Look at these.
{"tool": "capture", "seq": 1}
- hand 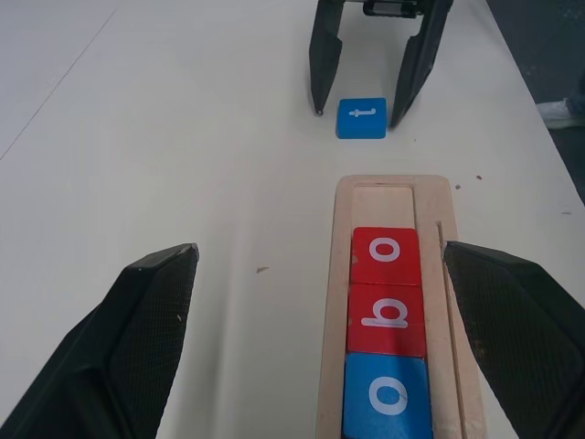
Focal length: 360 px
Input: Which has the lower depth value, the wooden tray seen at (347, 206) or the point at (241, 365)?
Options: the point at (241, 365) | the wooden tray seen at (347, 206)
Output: the point at (241, 365)
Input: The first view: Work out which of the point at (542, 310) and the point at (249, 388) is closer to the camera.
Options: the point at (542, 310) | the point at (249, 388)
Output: the point at (542, 310)
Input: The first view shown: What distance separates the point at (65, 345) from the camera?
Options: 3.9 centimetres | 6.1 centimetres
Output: 6.1 centimetres
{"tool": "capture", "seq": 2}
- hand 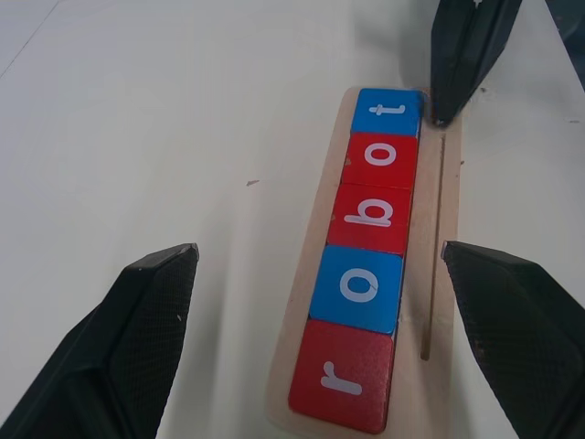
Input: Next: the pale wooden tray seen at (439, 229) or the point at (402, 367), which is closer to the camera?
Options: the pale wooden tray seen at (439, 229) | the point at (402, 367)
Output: the point at (402, 367)
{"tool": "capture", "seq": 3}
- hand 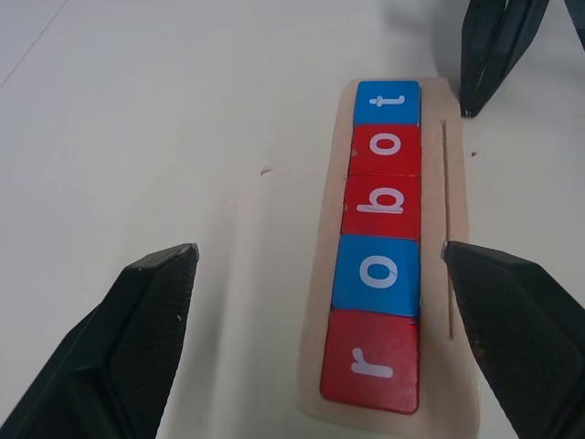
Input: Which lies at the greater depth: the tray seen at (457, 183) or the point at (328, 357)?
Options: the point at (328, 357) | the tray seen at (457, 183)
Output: the tray seen at (457, 183)
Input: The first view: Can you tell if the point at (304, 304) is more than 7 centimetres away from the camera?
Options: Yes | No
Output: Yes
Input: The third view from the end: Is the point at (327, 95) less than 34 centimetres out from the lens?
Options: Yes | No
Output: Yes
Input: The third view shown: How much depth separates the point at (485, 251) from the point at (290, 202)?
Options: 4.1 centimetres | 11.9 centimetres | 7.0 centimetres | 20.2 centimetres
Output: 7.0 centimetres
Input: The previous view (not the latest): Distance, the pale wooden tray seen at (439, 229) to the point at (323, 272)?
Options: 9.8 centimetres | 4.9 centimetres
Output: 4.9 centimetres
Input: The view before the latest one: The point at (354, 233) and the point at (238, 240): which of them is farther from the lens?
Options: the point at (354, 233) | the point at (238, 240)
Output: the point at (238, 240)
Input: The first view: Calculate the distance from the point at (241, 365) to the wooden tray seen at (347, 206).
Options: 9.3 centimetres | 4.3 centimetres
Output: 9.3 centimetres
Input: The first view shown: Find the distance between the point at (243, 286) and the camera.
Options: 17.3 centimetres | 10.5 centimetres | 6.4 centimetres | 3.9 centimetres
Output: 17.3 centimetres
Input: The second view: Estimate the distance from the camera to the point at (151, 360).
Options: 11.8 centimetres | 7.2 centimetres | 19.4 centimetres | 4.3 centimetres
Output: 7.2 centimetres
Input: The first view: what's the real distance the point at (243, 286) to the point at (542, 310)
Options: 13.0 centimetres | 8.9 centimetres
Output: 13.0 centimetres
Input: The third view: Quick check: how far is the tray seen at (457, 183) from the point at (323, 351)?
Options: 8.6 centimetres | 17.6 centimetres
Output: 8.6 centimetres
